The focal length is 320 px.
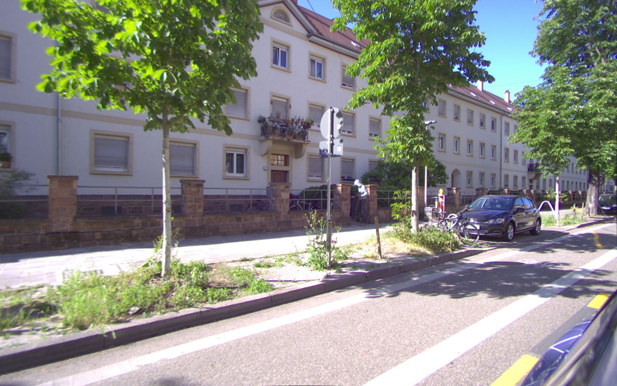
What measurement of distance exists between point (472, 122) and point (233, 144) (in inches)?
1010

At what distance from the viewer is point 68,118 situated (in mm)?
12005

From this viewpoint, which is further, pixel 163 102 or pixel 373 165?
pixel 373 165

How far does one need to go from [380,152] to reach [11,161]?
41.0 feet

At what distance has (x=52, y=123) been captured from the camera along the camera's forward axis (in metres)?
11.7

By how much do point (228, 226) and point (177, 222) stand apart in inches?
57.3

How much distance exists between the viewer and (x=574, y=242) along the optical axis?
9899 millimetres

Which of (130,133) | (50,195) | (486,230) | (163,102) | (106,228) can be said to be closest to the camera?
(163,102)

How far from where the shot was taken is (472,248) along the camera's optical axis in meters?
8.17

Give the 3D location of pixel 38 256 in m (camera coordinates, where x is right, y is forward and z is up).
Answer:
(-5.28, 6.35, -1.29)

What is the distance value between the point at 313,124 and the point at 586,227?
14073mm

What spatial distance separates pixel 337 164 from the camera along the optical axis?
67.1ft

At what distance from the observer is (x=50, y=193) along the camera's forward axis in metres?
7.02

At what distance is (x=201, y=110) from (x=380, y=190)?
10626mm

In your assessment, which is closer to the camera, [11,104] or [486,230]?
[486,230]

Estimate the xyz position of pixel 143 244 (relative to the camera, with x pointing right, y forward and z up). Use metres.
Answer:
(-3.94, 7.82, -1.30)

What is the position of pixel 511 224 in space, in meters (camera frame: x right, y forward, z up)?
(6.69, 10.28, -1.08)

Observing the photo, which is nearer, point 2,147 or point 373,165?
point 2,147

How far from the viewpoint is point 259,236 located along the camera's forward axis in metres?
9.28

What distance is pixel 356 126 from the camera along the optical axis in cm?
2146

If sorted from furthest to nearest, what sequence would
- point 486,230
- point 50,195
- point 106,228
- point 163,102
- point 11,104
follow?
1. point 11,104
2. point 486,230
3. point 106,228
4. point 50,195
5. point 163,102

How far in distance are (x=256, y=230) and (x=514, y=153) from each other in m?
38.8

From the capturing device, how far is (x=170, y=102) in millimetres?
4650
